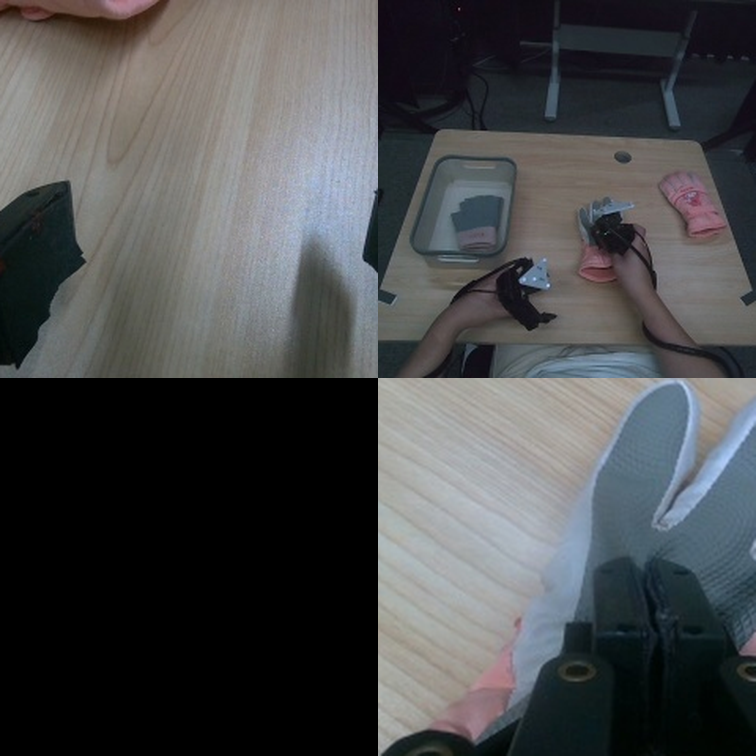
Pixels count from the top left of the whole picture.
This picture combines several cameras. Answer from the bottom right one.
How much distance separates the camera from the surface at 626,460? Somewhere near 5.2 in.
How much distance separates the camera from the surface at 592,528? Somewhere near 4.8 in.
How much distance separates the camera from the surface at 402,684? Somewhere near 5.0 in.
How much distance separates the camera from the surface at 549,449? Somewhere near 6.3 in.
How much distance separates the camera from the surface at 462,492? Somewhere near 6.0 in.
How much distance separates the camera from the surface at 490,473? Somewhere near 6.2 in.
